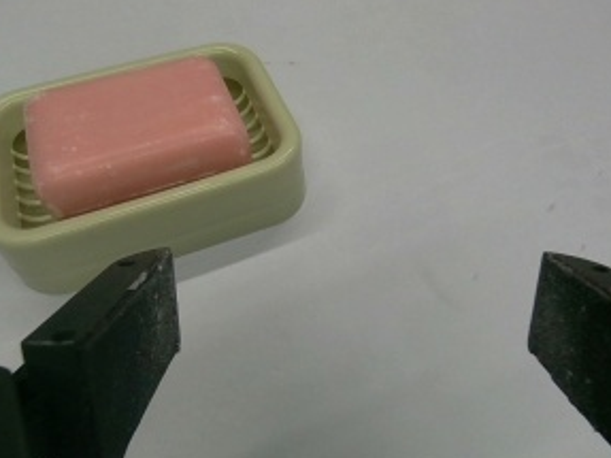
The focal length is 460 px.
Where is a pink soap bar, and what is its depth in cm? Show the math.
Location: (137, 131)
Opposite edges: (31, 159), (236, 108)
Size in the image = √((236 − 31)² + (159 − 108)²) = 211 px
True size ≈ 7.3 cm
Distance from the camera = focal length × true size / size in the image = 460 × 7.3 / 211 = 15.9 cm
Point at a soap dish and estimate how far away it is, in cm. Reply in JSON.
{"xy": [241, 201], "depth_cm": 18.0}
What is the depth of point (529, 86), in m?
0.251
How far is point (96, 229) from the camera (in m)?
0.162
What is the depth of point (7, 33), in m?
0.267
